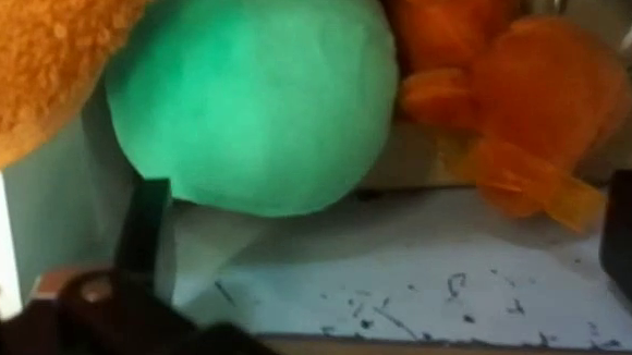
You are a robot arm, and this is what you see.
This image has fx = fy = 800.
Going straight from the green plush toy at [252, 76] to the floppy orange toy at [546, 70] covers 6.3 centimetres.
Depth comparison of the spot at [167, 349] and the green plush toy at [252, 76]: the farther is the green plush toy at [252, 76].
The distance of the spot at [199, 301] from the spot at [51, 199] is about 4.2 centimetres.
